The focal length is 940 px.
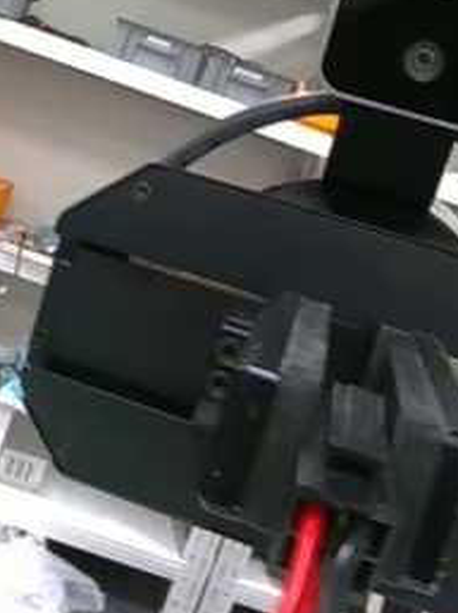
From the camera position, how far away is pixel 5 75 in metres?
2.479

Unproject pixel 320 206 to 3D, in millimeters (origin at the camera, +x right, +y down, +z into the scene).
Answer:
(22, -25, 231)

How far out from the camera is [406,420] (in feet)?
0.414

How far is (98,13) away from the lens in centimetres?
247.9

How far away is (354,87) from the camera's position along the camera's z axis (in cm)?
20.8

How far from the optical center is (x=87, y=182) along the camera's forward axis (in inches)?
100.46

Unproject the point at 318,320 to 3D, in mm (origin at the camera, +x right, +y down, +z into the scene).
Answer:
(15, 2, 163)

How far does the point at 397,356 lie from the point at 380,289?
0.027m

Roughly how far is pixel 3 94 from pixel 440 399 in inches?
98.59

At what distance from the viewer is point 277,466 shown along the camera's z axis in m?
0.126

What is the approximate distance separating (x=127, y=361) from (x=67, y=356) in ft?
0.042

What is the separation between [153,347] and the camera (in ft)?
0.631

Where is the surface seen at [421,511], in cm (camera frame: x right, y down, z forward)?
(2.3, 2.5, 12.2)

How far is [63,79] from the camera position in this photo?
98.83 inches

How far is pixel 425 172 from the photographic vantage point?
0.757 ft
